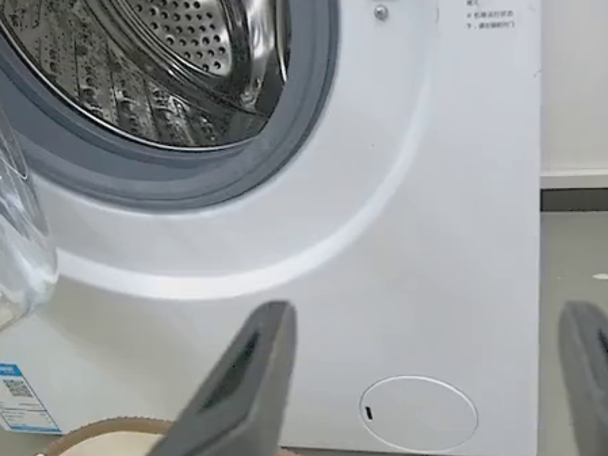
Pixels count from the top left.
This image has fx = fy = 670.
Pixel (x=581, y=187) is at a depth of 968 mm.
Relative to the camera, pixel (x=251, y=238) is deeper than pixel (x=467, y=62) by 151 mm.
In this photo, of pixel (x=420, y=164) and pixel (x=481, y=364), the one closer to the camera is pixel (x=420, y=164).
